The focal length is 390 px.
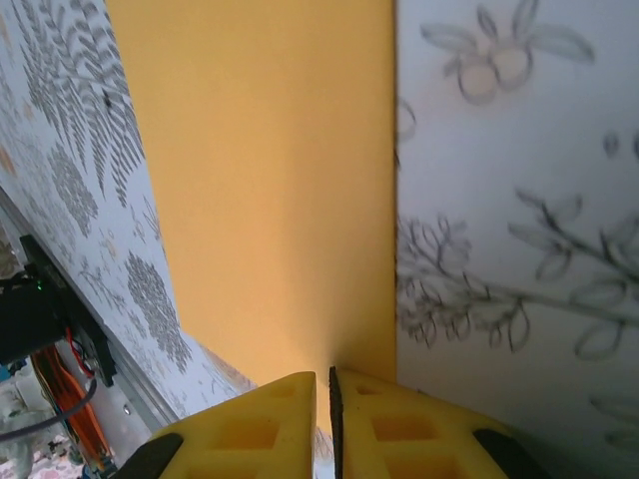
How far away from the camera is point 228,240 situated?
4.19 inches

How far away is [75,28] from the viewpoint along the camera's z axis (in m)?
0.128

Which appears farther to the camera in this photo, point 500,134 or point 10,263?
point 10,263

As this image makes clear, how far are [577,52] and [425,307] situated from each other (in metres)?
0.042

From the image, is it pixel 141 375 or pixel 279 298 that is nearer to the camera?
pixel 279 298

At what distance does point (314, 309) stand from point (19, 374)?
1.405 metres

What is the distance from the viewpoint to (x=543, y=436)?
6.0 cm

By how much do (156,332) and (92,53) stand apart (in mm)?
129

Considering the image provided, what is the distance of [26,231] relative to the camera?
16.92 inches

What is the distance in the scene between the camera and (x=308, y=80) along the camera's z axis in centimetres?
6.7

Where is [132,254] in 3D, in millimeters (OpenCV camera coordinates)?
(-87, 7, 177)

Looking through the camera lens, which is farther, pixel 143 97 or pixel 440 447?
pixel 143 97

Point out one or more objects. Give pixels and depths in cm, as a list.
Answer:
- sheet (270, 180): 8.4 cm

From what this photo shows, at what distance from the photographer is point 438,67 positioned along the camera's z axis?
0.165 ft

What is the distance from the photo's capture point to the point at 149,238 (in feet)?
0.499

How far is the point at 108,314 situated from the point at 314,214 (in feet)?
0.816

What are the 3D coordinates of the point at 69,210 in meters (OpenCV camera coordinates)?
(-0.154, -0.018, 0.235)

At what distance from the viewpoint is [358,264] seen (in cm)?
7.4
